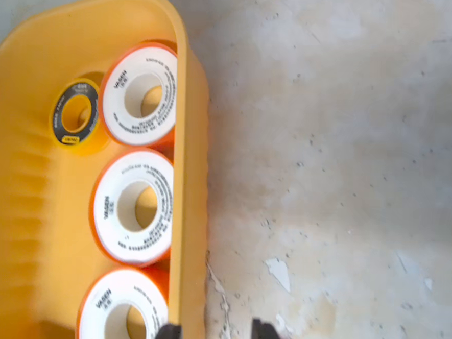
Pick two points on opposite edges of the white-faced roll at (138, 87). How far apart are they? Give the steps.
Real size ≈ 6.7 cm
Edges: (137, 145), (139, 45)
Size in the image = sqrt((139 - 137)^2 + (145 - 45)^2) = 100 px
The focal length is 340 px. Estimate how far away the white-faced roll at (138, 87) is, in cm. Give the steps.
Distance from the camera = focal length * real size / size in the image = 340 * 6.7 / 100 = 22.8 cm
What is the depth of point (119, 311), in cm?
21.9
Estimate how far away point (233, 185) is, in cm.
22.8
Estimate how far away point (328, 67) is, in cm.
22.1
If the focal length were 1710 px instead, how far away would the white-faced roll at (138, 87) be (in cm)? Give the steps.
Distance from the camera = focal length * real size / size in the image = 1710 * 6.7 / 100 = 114.6 cm
